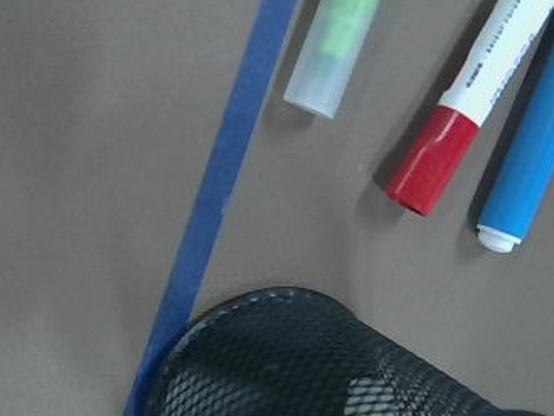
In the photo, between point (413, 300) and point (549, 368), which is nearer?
point (413, 300)

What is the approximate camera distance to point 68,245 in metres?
0.21

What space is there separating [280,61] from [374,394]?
0.10 m

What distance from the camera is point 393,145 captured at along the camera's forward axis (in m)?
0.24

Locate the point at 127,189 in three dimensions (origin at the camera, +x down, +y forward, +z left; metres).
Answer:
(-0.005, 0.211, 0.040)

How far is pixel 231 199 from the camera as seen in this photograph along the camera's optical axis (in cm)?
22.4

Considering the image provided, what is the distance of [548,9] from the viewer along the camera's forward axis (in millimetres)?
240

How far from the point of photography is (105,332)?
0.711 feet

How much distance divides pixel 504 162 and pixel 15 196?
152mm

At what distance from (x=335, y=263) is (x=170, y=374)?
0.06 metres

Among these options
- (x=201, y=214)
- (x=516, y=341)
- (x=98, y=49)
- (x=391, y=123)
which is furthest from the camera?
(x=516, y=341)

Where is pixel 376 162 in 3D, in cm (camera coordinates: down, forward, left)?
(-1.4, 24.2, -3.0)

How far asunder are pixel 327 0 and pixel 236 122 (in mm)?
40

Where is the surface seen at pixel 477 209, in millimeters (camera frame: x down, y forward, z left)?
(1, 262, -67)

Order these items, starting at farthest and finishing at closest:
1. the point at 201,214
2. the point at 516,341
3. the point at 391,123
the point at 516,341 > the point at 391,123 > the point at 201,214

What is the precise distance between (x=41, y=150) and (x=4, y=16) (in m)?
0.03

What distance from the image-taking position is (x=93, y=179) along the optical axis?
20.6 cm

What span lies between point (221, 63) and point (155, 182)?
3.7 cm

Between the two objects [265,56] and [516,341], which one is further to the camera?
[516,341]

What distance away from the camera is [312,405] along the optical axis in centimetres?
18.8

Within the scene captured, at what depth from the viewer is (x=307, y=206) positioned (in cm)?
23.5

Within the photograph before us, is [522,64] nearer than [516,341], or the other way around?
[522,64]

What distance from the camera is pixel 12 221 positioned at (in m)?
0.20
